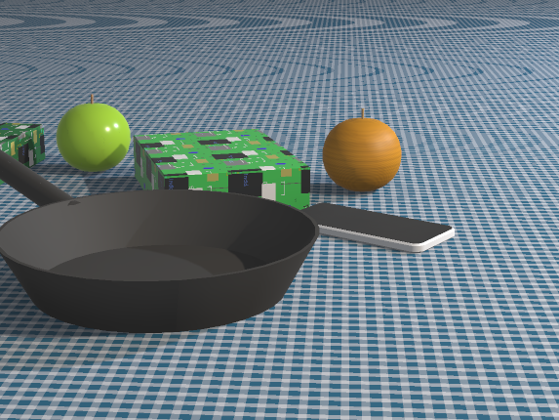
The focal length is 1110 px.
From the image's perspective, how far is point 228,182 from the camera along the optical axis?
1.006m

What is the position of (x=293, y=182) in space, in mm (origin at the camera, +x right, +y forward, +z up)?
(13, 1023, 26)

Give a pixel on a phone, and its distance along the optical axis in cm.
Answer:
(379,228), 96.1 cm

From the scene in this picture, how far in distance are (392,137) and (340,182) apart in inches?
2.65

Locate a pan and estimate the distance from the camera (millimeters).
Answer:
(146,251), 907 millimeters

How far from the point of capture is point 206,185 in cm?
100.1

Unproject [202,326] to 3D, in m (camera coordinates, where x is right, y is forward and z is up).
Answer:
(-0.052, 0.750, -0.079)

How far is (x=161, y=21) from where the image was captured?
2749mm

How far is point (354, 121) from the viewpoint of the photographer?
43.16 inches

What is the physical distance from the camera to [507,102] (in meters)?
1.630

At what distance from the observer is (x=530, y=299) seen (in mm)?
812

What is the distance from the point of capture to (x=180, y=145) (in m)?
1.115

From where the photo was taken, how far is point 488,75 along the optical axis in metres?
1.883

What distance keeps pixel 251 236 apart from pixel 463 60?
4.142 ft
